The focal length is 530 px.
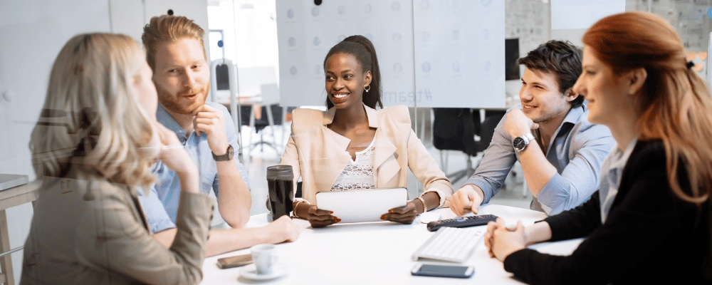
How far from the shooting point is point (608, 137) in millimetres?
1901

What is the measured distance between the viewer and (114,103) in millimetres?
1235

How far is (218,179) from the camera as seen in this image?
5.19 feet

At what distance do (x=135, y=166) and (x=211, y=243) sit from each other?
1.01 ft

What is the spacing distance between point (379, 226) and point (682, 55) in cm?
97

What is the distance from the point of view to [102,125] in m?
1.26

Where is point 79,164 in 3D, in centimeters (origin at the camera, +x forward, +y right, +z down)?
(127, -66, 5)

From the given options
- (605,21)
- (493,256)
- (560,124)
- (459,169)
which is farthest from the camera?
(459,169)

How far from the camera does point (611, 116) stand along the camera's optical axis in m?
1.18

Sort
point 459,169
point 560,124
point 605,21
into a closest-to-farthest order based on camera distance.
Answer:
point 605,21, point 560,124, point 459,169

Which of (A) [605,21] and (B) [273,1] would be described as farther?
(B) [273,1]

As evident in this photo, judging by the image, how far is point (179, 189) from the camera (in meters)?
1.30

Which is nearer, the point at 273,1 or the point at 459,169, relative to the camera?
the point at 273,1

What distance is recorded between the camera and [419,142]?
2355 mm

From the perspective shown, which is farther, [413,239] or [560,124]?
[560,124]

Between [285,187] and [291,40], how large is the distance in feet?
2.50

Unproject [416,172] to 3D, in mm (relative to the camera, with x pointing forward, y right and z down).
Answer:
(2295, 263, 131)

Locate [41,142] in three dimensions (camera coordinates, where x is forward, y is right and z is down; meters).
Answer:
(1.39, -0.82, 0.00)

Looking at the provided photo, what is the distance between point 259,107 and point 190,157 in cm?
84

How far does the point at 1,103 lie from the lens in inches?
56.4

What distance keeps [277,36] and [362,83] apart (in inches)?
15.9

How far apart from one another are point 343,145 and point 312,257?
859 mm

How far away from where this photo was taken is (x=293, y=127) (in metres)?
2.29
